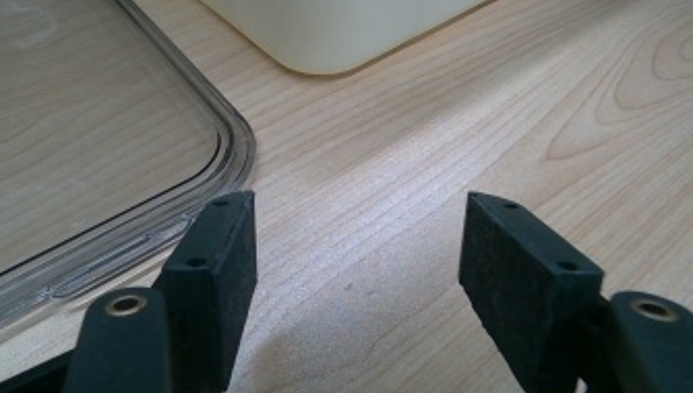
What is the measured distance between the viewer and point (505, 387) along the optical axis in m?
0.114

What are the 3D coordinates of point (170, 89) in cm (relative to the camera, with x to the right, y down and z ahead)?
(-7.0, -4.2, 17.5)

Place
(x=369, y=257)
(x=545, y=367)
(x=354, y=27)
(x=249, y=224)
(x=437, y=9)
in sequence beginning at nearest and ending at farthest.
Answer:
(x=545, y=367)
(x=249, y=224)
(x=369, y=257)
(x=354, y=27)
(x=437, y=9)

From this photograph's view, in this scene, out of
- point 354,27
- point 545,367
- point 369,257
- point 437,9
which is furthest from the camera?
point 437,9

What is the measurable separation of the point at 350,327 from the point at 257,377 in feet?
0.090

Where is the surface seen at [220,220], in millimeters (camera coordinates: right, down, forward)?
(-24, 5, 85)

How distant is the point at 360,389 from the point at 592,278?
64mm

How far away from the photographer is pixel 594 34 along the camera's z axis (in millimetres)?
216

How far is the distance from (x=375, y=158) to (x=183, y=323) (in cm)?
10.3

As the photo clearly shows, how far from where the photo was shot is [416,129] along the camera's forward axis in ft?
0.557

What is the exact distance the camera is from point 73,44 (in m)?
0.191

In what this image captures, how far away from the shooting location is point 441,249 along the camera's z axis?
0.138 metres

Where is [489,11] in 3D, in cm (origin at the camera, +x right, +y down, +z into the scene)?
(6.9, -9.0, 22.4)

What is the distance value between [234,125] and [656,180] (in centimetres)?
14.9

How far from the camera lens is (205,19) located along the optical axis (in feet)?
0.681

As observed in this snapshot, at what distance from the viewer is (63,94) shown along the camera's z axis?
171mm

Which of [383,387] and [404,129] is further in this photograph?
[404,129]

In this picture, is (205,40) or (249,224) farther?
(205,40)

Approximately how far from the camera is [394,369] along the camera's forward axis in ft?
0.377

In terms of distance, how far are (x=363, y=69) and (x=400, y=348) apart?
11.8 centimetres

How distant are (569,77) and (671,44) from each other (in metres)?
0.059

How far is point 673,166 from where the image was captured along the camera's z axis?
0.540 ft

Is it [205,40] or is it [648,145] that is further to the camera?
[205,40]
